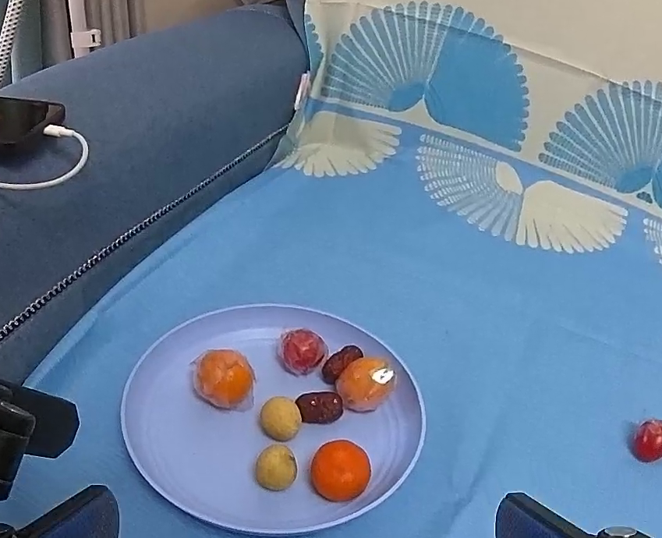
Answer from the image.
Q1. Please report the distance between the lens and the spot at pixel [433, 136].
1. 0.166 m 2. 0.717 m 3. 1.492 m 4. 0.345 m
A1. 2

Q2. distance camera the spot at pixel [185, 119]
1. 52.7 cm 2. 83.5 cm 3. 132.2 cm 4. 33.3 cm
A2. 1

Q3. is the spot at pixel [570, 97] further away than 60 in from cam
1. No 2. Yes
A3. 1

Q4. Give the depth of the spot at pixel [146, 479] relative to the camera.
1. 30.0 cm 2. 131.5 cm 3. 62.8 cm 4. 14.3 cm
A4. 1

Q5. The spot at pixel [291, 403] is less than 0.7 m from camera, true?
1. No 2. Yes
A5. 2

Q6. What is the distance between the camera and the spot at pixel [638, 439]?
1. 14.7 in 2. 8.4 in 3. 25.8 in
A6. 1

